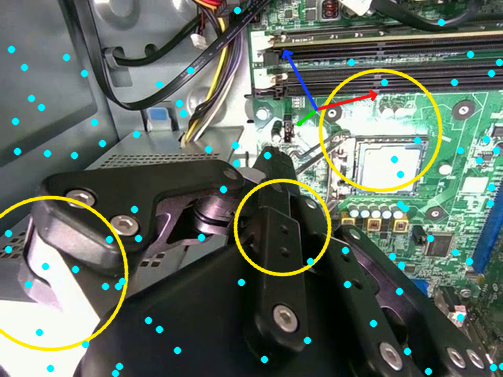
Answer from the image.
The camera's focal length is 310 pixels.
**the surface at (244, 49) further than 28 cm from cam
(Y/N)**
N

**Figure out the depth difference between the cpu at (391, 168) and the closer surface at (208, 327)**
Around 14.1 cm, I think.

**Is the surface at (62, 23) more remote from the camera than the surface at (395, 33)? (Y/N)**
Y

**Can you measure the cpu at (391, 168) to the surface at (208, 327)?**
About 17.7 cm, straight-line.

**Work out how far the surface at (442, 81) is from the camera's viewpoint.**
17.2 cm.

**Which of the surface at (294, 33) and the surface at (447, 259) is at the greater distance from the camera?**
The surface at (447, 259) is deeper.

